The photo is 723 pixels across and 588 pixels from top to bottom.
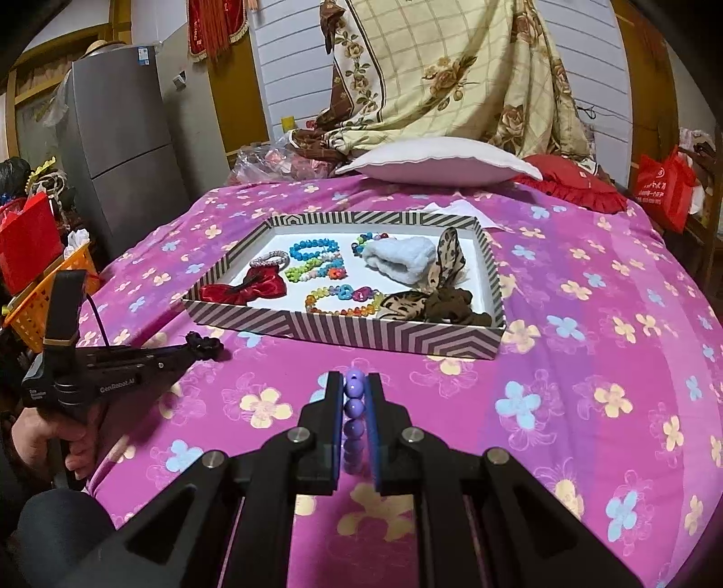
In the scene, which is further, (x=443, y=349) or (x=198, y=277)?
(x=198, y=277)

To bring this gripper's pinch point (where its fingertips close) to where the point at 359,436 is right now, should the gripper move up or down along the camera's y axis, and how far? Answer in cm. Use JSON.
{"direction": "down", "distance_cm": 2.0}

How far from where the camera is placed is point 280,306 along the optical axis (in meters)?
0.298

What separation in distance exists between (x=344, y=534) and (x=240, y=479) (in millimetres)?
108

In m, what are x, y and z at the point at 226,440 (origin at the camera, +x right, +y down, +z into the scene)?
(-0.093, 0.100, 0.180)

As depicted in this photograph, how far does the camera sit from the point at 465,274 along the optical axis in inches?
11.75

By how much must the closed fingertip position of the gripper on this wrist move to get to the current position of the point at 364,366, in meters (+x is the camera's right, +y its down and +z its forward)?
(0.012, 0.010, 0.093)

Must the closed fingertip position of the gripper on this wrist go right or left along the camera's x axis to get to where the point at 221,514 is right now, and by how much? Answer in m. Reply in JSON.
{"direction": "left", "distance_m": 0.033}

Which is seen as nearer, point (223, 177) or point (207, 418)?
point (207, 418)

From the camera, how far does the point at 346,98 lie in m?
0.847

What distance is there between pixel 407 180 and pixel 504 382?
49.8 cm

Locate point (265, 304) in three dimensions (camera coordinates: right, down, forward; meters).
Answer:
(-0.095, -0.005, 0.305)

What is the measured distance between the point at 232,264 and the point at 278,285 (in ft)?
0.319

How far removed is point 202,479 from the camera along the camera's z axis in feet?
0.177

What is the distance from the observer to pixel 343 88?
2.666 feet

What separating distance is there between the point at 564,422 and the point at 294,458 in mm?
186

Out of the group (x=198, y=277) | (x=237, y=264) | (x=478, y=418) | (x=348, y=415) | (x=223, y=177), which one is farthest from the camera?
(x=223, y=177)

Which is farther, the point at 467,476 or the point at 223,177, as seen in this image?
the point at 223,177

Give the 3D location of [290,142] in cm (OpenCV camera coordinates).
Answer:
(-22.3, -64.2, 91.3)

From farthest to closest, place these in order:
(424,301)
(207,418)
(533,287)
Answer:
(533,287) > (424,301) > (207,418)

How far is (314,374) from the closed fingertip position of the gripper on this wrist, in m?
0.100

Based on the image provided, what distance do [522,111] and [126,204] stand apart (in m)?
1.732

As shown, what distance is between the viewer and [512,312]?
23.4 cm

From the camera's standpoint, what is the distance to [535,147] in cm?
67.5

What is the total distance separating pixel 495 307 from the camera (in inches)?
8.65

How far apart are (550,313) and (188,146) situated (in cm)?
202.3

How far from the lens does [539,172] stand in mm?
405
